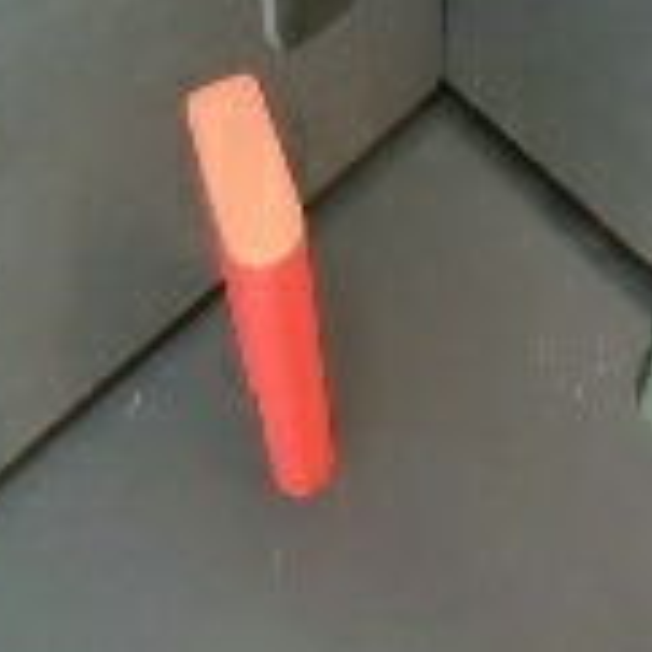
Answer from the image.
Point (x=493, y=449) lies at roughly 0.321 m from the camera.
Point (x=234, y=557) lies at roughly 0.313 m from the camera.
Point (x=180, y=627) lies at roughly 0.302 m from the camera.
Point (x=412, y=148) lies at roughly 0.400 m from the camera.
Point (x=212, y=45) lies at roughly 0.359 m from the camera.
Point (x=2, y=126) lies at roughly 0.327 m from the camera.
